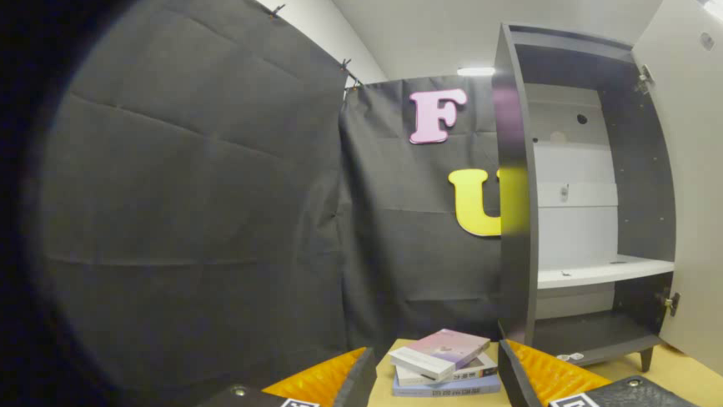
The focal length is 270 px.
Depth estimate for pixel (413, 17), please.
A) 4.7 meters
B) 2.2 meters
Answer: B)
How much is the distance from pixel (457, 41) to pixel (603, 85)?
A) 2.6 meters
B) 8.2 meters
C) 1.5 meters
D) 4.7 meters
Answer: A)
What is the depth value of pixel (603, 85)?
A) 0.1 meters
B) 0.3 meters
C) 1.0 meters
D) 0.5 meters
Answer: D)
